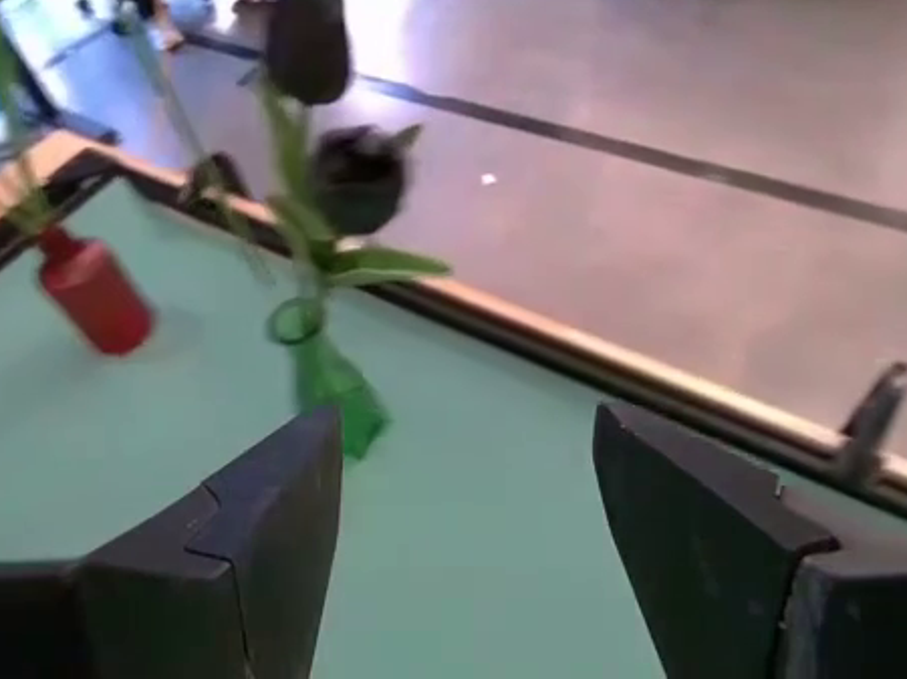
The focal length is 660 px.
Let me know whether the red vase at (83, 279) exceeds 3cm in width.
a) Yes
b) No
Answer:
a) Yes
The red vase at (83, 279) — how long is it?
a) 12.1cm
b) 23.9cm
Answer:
a) 12.1cm
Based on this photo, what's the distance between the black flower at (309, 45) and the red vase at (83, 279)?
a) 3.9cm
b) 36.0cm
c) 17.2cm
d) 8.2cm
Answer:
b) 36.0cm
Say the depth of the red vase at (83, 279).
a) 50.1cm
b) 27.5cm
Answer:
a) 50.1cm
